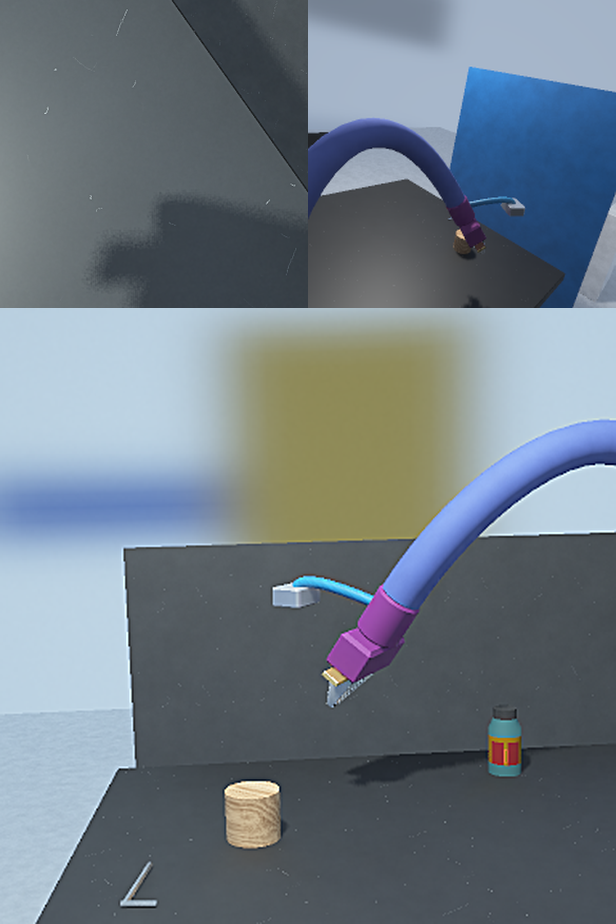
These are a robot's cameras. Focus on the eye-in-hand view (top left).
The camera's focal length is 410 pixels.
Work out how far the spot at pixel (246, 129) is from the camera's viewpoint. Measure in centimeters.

Its depth is about 25.7 centimeters.

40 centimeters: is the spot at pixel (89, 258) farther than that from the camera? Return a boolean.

False

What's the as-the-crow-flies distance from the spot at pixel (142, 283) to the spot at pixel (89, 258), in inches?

Just about 1.3 inches.

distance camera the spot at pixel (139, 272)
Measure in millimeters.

The depth is 241 millimeters.

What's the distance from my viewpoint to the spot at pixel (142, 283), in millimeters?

Around 241 millimeters.

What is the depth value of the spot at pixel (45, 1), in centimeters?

Estimated at 22.6 centimeters.

